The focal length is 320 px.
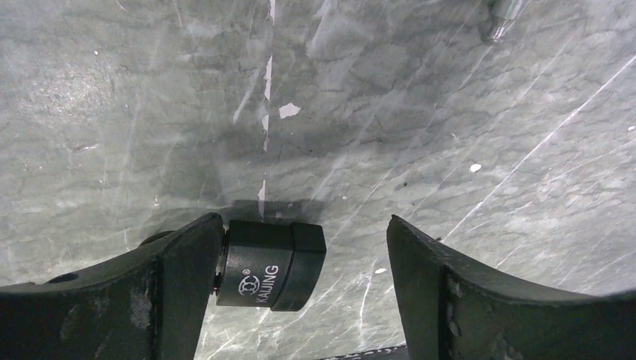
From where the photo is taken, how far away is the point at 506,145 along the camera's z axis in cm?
17.4

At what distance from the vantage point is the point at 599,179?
0.21 m

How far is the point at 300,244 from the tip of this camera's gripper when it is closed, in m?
0.02

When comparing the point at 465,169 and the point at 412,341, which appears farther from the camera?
the point at 465,169

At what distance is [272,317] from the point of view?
0.24 metres

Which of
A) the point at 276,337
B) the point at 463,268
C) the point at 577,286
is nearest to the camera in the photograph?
the point at 463,268

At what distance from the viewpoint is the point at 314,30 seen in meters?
0.12

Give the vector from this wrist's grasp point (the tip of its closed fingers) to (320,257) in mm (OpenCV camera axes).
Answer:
(8, 20, 13)

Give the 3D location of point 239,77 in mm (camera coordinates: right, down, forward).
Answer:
(-29, -39, 122)

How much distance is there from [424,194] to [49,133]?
17.6 cm

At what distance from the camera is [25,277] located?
0.532 feet

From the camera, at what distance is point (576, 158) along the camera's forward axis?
0.20 m

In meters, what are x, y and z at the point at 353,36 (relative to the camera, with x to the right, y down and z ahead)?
(0.014, -0.054, 0.120)

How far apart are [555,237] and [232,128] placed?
0.851ft

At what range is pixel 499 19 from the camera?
0.405 ft

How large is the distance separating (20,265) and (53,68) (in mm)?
109

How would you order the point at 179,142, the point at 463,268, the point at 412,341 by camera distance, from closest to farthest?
the point at 463,268, the point at 412,341, the point at 179,142

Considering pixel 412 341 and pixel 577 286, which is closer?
pixel 412 341

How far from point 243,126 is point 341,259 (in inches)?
4.48

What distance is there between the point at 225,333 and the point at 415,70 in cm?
21.9

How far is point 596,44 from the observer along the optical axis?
0.478 ft

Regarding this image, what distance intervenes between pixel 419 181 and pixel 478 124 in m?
0.04

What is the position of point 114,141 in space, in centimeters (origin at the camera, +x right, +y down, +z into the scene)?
(-8.0, -1.6, 12.7)

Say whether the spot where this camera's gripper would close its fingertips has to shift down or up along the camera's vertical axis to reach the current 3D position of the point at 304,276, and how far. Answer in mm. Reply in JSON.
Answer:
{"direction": "down", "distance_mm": 30}

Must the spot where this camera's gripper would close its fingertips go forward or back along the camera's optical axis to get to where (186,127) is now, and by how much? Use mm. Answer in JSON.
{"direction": "back", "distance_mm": 20}

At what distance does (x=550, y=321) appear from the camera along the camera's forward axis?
0.156 feet
